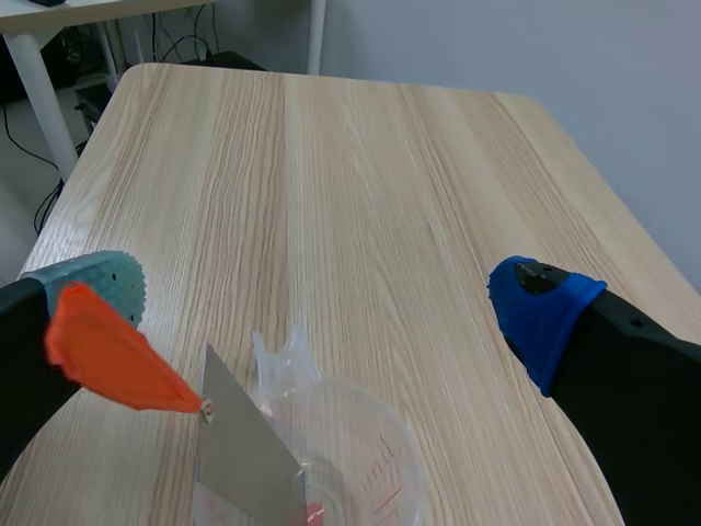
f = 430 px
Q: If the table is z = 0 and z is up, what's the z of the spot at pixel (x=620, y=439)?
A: ~20.1 cm
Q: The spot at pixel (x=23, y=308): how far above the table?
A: ~20.4 cm
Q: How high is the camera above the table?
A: ~27.4 cm
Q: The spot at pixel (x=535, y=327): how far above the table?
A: ~19.9 cm
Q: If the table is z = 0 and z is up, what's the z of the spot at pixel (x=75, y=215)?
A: ~0.0 cm
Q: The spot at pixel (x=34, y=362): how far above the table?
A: ~19.4 cm
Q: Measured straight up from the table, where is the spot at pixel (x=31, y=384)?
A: ~19.1 cm
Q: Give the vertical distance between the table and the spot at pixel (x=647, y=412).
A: ~21.1 cm
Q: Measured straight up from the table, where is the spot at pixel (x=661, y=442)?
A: ~21.0 cm
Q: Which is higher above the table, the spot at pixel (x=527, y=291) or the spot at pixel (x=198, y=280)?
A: the spot at pixel (x=527, y=291)
